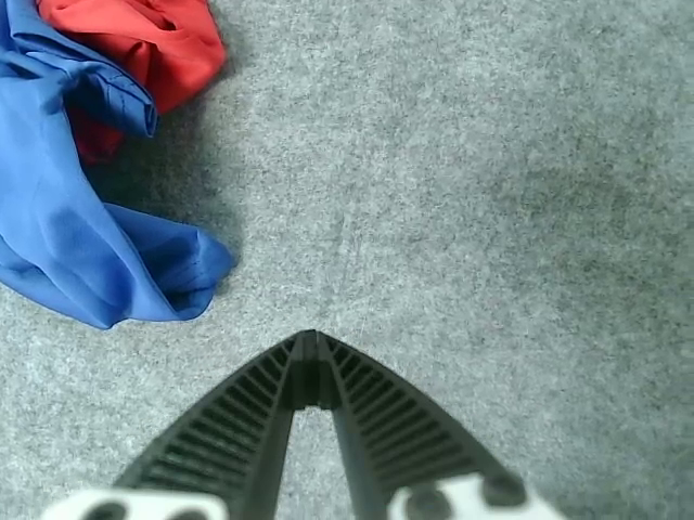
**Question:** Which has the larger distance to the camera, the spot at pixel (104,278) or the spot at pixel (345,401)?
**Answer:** The spot at pixel (104,278).

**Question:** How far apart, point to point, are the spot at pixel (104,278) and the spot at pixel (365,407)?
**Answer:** Approximately 200 millimeters.

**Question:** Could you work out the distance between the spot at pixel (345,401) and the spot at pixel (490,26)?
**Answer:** Approximately 242 millimeters.

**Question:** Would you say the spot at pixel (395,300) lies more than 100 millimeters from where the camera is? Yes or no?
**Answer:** Yes.

